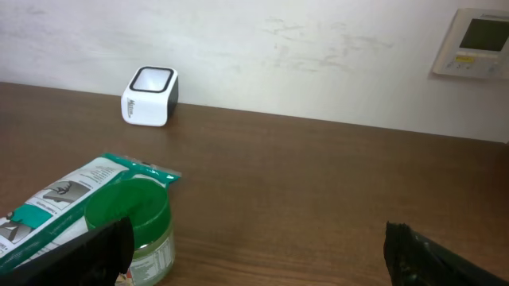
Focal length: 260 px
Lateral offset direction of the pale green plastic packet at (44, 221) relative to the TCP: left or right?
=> Left, as far as I can tell.
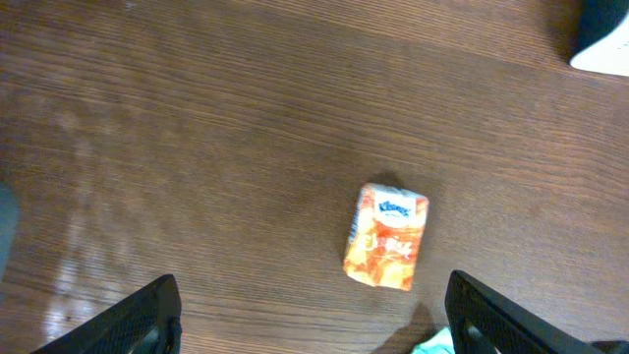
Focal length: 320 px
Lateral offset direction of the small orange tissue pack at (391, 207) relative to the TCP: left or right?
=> Right, as far as I can tell.
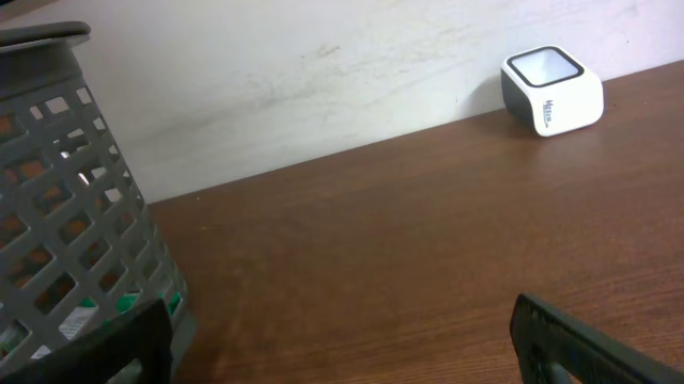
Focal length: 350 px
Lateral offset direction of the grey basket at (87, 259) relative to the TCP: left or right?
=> Left, as far as I can tell.
